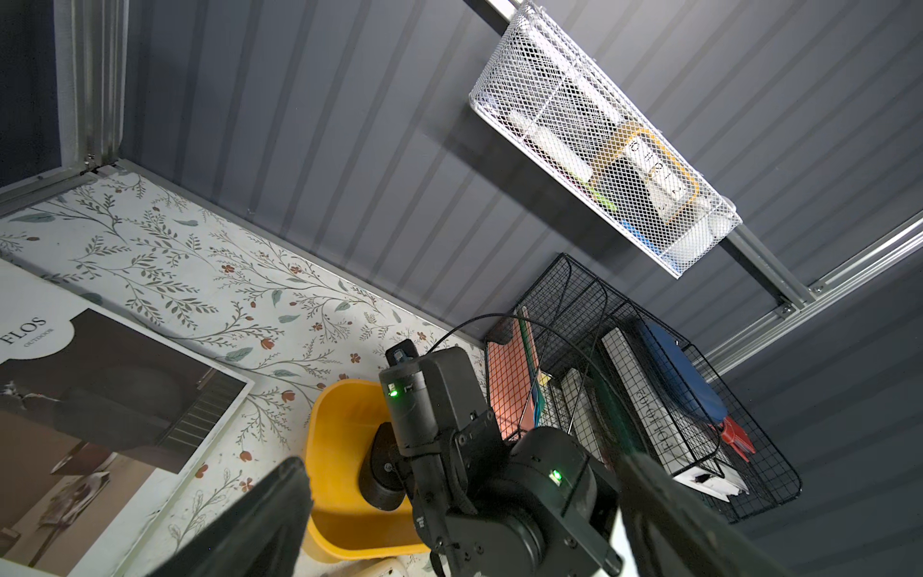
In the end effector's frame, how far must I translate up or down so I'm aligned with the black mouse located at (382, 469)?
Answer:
The up/down offset of the black mouse located at (382, 469) from the tool axis, in the gripper's frame, is 24.4 centimetres down.
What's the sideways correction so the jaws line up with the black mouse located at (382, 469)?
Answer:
Taken left-right from the claw, the black mouse located at (382, 469) is located 8.7 centimetres to the left.
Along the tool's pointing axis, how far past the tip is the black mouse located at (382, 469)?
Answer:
Ignoring sideways offset, the black mouse located at (382, 469) is ahead of the fingertips along the gripper's axis by 17.5 centimetres.
